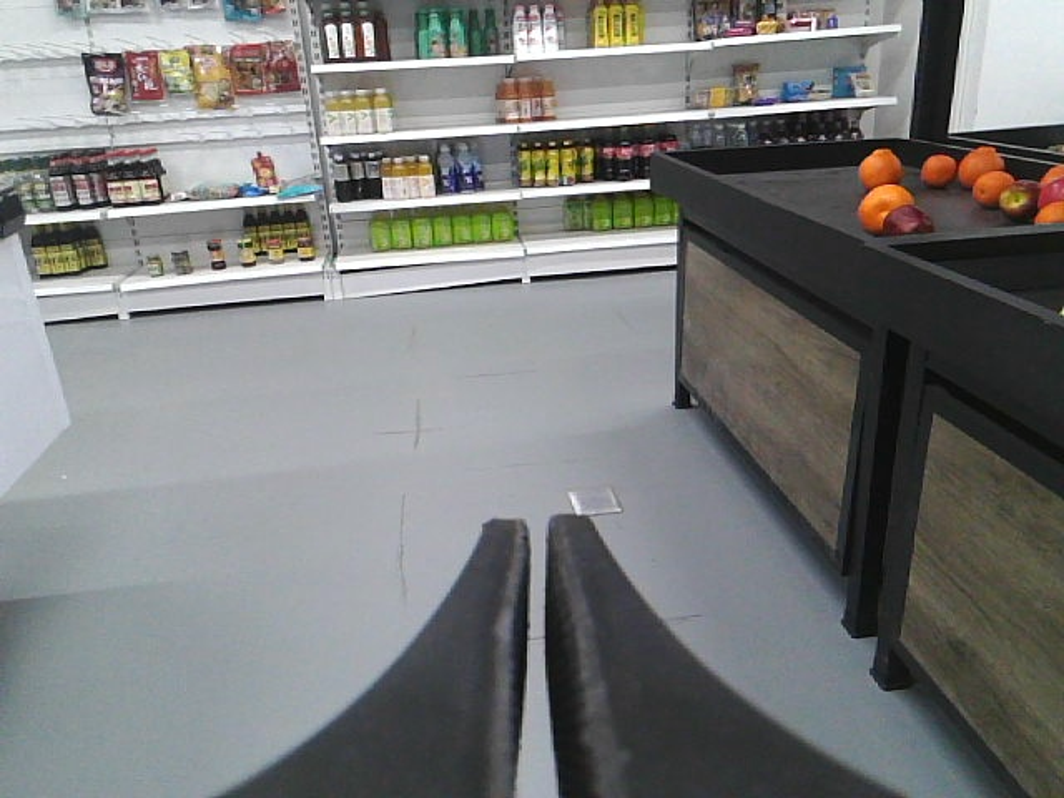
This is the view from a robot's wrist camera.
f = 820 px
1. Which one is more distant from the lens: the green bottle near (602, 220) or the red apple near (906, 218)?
the green bottle
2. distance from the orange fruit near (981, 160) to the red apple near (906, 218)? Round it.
approx. 64 centimeters
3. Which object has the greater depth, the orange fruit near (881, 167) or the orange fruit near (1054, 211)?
the orange fruit near (881, 167)
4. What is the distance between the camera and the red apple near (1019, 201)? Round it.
approx. 161 centimeters
